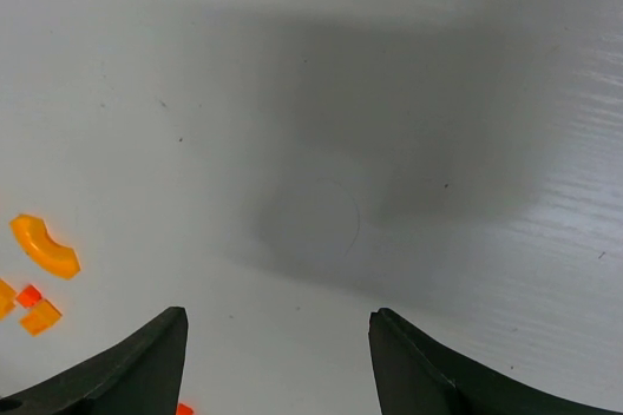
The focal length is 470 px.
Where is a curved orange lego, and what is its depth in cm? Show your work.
Position in the image: (58, 259)
Edges: (15, 218), (73, 274)
Size in pixels = √((73 − 15)² + (274 − 218)²) = 81 px
Real size ≈ 4.3 cm
Distance from the camera = focal length × real size ÷ size in pixels = 470 × 4.3 ÷ 81 = 25.0 cm
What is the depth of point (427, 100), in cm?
13.8
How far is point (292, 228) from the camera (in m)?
0.187
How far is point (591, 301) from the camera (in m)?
0.153
